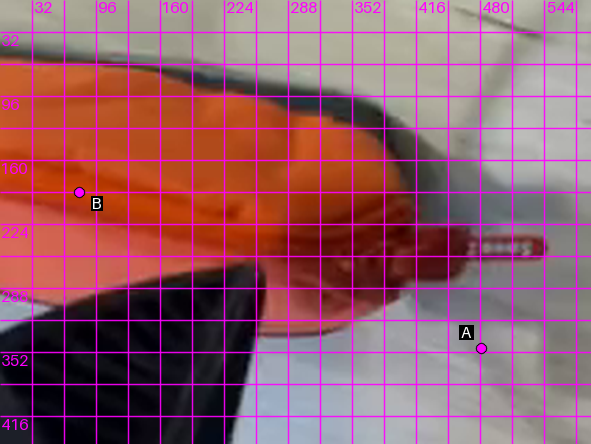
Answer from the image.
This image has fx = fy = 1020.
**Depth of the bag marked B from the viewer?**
roughly 29.3 cm

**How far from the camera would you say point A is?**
roughly 35.2 cm

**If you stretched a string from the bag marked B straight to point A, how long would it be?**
roughly 14.6 cm

